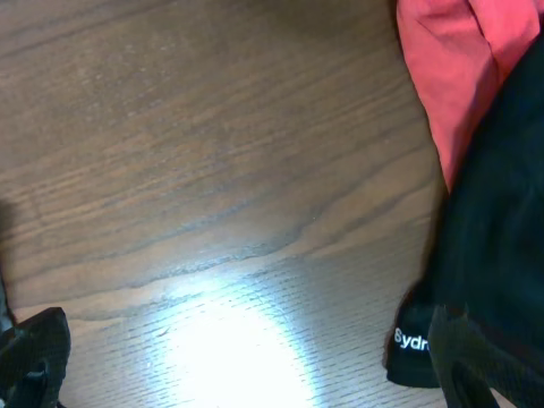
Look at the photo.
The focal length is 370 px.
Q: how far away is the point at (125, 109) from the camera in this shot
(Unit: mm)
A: About 238 mm
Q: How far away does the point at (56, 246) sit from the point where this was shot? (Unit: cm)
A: About 24.9 cm
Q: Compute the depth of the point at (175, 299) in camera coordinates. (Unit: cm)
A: About 25.8 cm
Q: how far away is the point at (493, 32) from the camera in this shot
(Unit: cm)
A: About 23.4 cm
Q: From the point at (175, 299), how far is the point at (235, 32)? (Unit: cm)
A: About 18.6 cm
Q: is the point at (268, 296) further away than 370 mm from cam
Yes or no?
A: No
